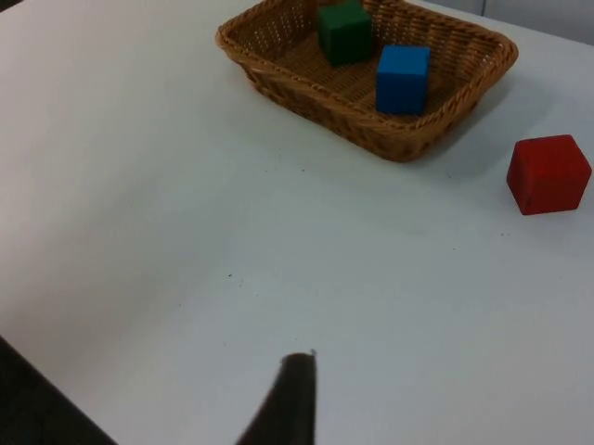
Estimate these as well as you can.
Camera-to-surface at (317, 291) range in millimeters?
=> 479 millimetres.
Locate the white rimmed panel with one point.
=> White rimmed panel not found.
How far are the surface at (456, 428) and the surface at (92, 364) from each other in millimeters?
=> 279 millimetres.
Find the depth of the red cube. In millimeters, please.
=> 481 millimetres.
